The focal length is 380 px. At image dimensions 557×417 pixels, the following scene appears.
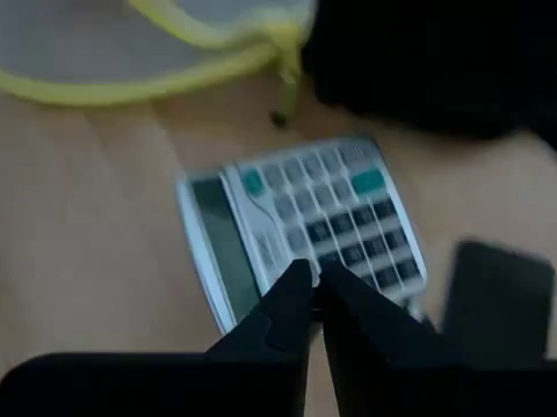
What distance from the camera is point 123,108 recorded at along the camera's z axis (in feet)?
0.91

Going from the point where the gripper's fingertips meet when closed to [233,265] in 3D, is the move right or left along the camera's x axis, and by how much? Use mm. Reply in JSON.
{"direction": "left", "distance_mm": 37}

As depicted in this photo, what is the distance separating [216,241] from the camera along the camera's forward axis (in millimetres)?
229

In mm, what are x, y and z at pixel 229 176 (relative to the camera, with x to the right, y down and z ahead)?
(-31, -20, 240)

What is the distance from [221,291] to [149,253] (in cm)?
6.9

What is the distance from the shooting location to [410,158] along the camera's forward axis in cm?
28.9

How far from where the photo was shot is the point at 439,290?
27.1cm

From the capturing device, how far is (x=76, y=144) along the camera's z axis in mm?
268

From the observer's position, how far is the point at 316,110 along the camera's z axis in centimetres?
29.0

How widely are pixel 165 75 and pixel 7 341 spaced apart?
0.693ft

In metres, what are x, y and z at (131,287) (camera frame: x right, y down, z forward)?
(-0.100, 0.054, 0.255)

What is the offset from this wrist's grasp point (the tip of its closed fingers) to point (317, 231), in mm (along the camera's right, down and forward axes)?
(15, -4, 134)

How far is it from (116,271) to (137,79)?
14.2 centimetres

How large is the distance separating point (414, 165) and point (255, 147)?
12.2 centimetres

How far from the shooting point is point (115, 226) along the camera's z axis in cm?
26.1

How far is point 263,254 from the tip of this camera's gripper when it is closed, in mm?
120

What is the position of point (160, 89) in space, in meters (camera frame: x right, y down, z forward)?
(-0.085, -0.086, 0.273)

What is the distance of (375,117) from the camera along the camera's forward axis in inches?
11.47

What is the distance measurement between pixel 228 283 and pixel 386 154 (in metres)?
0.15

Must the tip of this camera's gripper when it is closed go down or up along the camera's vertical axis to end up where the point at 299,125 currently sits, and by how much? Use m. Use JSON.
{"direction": "up", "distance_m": 0.082}

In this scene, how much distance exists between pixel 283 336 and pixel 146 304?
21.6 cm

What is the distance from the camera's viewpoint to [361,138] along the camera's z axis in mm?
275
